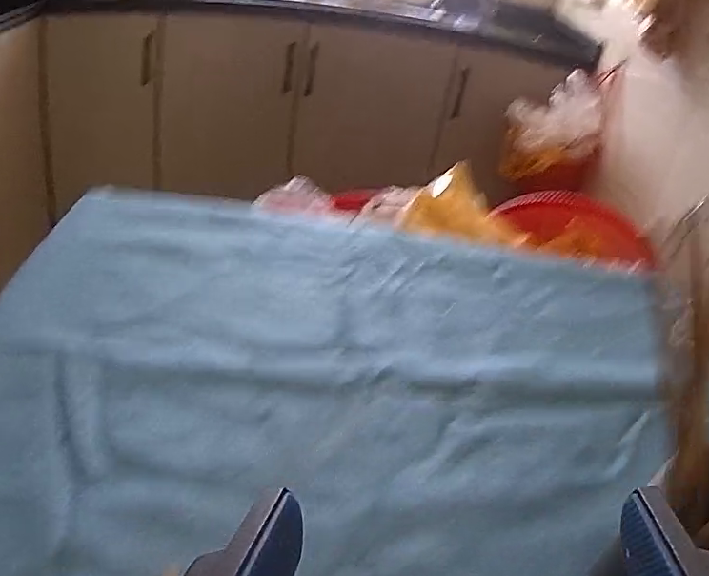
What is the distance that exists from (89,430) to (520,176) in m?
1.119

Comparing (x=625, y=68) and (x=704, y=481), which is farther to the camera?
(x=625, y=68)

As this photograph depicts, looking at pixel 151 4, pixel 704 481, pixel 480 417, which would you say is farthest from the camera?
pixel 151 4

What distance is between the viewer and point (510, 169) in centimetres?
126.1

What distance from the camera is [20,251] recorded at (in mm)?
1456

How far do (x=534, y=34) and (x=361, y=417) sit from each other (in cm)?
136.9

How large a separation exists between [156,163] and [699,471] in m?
1.540

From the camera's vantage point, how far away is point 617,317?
1.659 ft

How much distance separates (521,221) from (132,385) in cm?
77.6

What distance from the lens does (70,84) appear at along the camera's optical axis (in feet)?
4.546

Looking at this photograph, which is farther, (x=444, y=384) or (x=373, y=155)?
(x=373, y=155)

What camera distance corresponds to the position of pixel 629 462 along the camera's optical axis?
0.360 m

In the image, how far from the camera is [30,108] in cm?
134.9

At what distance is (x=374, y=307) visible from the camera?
46.7cm

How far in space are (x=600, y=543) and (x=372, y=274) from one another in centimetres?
28.9

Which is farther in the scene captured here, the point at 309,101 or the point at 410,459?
the point at 309,101

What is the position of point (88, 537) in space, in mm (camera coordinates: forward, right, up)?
(270, -148, -126)

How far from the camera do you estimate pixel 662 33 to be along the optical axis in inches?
35.05

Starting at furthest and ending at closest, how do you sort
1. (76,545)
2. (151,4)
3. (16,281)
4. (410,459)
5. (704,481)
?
1. (151,4)
2. (16,281)
3. (410,459)
4. (76,545)
5. (704,481)

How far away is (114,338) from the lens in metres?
0.397

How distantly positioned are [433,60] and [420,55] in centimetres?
3.2

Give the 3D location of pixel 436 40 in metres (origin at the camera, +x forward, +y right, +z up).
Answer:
(1.313, 0.177, 0.597)

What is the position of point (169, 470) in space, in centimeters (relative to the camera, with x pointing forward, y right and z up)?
(31.5, -11.0, -10.1)
